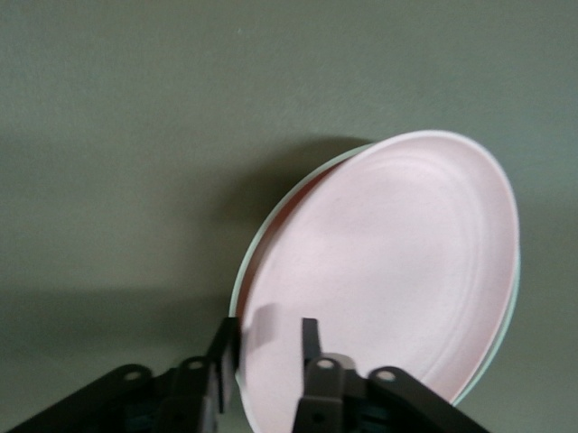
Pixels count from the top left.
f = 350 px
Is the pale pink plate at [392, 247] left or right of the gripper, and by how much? Right 7.0 centimetres
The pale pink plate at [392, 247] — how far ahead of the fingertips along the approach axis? 4.6 centimetres
